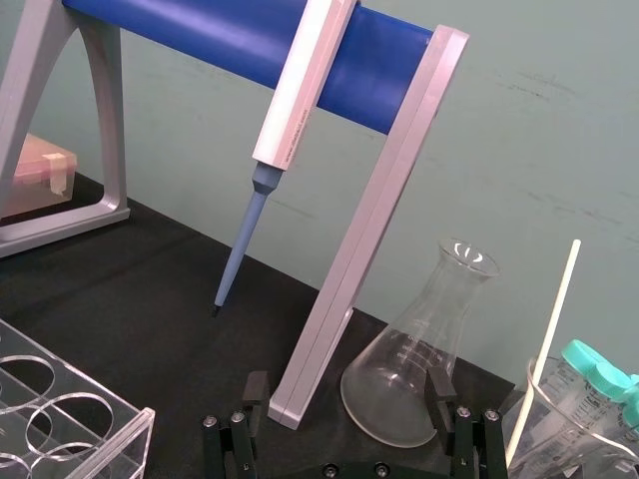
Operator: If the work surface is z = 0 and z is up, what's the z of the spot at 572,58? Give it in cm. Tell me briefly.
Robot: It's 32.9 centimeters up.
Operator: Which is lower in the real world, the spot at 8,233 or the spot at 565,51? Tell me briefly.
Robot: It's the spot at 8,233.
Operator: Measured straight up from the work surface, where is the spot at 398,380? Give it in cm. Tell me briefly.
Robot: It's 5.6 centimeters up.
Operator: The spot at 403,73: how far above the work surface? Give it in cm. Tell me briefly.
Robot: It's 23.8 centimeters up.
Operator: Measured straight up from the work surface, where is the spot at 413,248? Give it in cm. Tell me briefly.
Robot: It's 0.0 centimeters up.
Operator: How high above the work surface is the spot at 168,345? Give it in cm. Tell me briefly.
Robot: It's 0.0 centimeters up.
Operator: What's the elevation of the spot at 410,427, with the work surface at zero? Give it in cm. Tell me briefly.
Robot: It's 2.6 centimeters up.
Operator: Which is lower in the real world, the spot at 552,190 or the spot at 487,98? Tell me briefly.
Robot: It's the spot at 552,190.
